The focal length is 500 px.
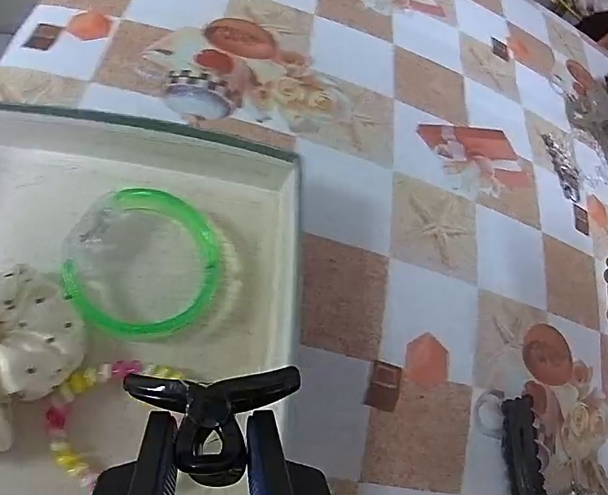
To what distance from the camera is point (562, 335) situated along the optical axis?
0.326 metres

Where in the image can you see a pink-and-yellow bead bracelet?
[79,418]

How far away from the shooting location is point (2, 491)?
17.3 centimetres

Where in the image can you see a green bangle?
(156, 263)

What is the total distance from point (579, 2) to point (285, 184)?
3.009 ft

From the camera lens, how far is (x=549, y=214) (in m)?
0.369

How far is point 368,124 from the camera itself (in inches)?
13.21

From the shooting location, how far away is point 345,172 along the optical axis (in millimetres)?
312

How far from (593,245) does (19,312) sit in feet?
1.375

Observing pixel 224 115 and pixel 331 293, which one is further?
pixel 224 115

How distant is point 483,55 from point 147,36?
29.7 centimetres

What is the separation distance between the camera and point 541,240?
1.160ft

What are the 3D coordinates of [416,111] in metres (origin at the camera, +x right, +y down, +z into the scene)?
(0.085, -0.100, 0.358)

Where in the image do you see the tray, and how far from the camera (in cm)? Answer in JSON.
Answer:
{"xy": [79, 125], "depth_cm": 23.5}

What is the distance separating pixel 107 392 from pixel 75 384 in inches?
0.66

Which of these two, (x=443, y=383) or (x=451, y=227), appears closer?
(x=443, y=383)

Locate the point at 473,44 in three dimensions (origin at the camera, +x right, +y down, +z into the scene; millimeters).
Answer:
(164, -190, 425)

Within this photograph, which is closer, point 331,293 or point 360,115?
point 331,293

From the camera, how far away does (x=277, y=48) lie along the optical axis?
338 mm

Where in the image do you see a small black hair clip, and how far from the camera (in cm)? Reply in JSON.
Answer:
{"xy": [210, 410], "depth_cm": 11.2}

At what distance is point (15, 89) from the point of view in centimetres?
25.9
